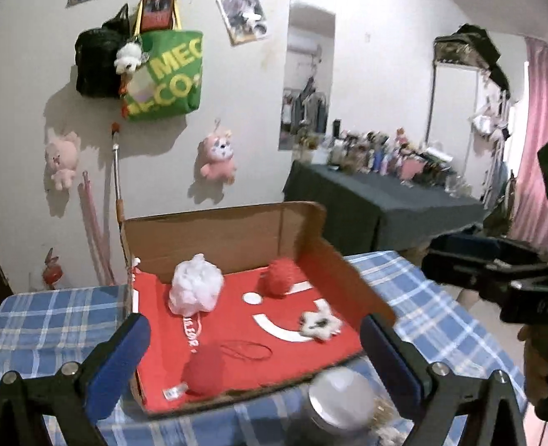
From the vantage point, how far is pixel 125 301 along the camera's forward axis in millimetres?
375

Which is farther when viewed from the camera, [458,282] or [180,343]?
[180,343]

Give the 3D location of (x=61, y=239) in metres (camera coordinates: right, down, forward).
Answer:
(-1.110, 0.061, 0.992)

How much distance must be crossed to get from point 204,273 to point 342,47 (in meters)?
1.46

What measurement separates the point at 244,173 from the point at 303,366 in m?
1.11

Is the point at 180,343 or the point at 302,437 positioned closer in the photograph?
the point at 302,437

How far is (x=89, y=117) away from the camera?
849mm

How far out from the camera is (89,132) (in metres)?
0.88

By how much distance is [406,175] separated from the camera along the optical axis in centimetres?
139.3

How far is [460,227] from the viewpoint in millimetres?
1222

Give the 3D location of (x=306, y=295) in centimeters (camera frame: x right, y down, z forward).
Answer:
(6.1, 13.3, 45.5)

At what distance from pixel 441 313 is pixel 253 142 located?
1.12 metres

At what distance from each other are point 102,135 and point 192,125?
1.410 ft

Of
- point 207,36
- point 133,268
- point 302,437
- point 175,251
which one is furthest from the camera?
point 207,36

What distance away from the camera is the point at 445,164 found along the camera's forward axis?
4.610 ft

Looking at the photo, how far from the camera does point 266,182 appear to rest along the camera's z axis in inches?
54.39

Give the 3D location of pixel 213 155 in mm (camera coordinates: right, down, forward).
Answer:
(-268, -309, 1105)

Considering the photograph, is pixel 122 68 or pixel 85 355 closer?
pixel 85 355

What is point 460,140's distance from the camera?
1443 millimetres

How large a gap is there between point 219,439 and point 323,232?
1.04m

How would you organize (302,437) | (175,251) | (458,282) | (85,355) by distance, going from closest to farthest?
(458,282) → (302,437) → (85,355) → (175,251)

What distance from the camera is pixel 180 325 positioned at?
13.80 inches

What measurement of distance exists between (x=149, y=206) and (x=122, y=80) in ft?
2.08
